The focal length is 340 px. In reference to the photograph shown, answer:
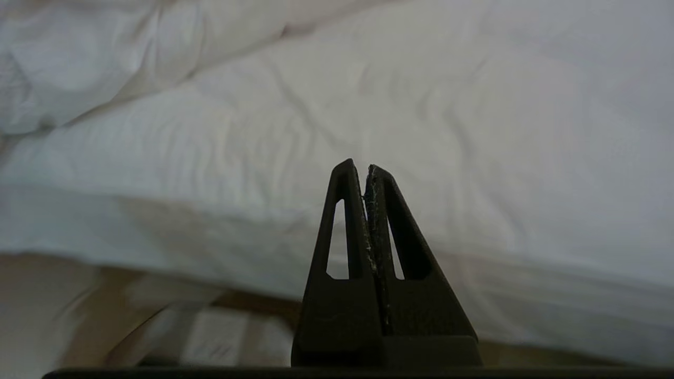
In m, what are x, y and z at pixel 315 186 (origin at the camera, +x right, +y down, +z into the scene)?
(-0.025, -0.006, 0.394)

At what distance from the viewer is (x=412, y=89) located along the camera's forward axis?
0.447m

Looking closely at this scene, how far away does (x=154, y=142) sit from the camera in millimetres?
458

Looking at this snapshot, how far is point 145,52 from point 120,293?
0.777m

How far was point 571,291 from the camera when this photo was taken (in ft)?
1.148

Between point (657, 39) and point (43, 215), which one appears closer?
point (657, 39)

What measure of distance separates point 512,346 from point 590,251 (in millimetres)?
198

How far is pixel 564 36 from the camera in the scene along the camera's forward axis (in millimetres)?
466

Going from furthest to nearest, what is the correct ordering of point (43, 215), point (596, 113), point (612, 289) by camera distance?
point (43, 215) → point (596, 113) → point (612, 289)

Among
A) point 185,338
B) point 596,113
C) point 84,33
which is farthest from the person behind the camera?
point 185,338

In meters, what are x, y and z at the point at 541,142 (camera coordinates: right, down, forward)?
(0.229, -0.055, 0.381)

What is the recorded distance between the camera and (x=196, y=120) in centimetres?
46.8

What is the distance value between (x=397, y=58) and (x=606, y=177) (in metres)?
0.297

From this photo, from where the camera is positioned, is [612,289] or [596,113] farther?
[596,113]

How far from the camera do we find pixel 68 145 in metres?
0.482

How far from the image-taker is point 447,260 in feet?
1.215

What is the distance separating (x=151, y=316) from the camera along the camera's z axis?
916mm

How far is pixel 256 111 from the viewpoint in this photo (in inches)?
18.19

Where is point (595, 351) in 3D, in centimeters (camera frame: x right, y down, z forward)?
(31.3, 19.4, 40.9)

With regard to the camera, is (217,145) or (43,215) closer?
(217,145)

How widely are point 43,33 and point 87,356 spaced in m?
0.839

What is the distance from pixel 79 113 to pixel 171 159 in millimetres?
155

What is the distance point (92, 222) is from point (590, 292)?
685mm
